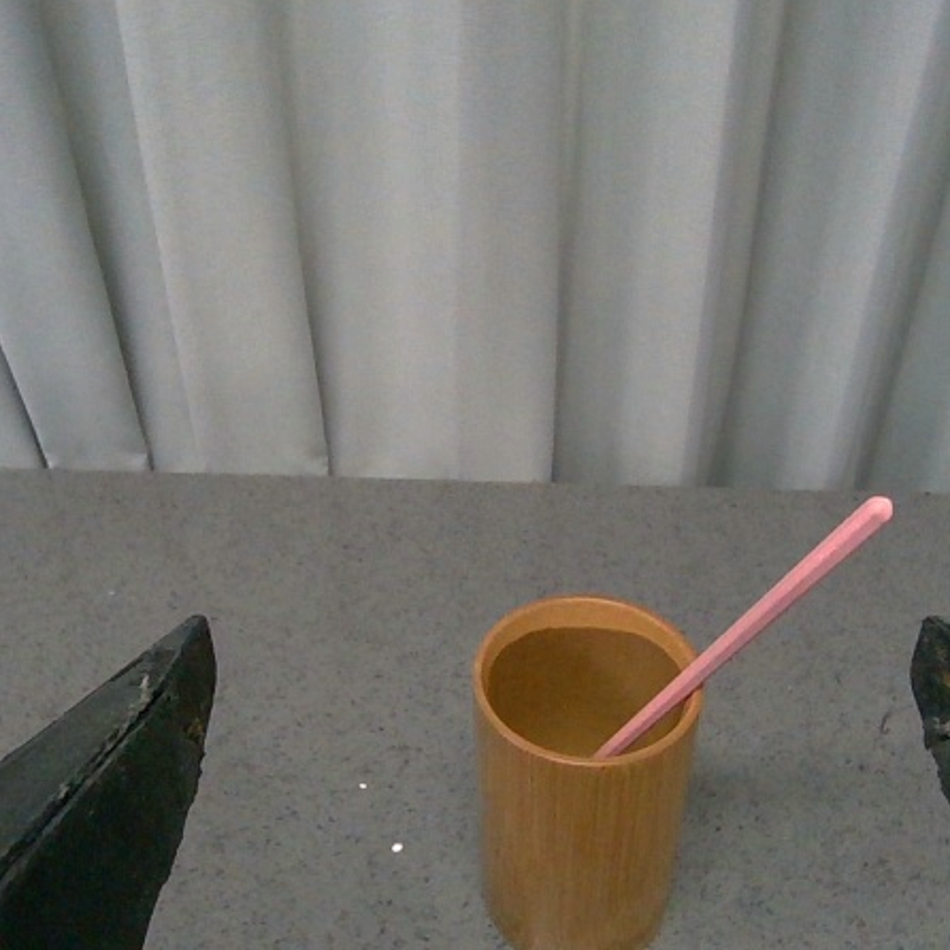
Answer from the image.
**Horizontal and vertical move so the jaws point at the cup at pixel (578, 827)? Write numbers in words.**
Right three centimetres, down nineteen centimetres.

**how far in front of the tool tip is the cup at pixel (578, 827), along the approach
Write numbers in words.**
Eleven centimetres.

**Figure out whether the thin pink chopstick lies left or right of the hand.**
Right.

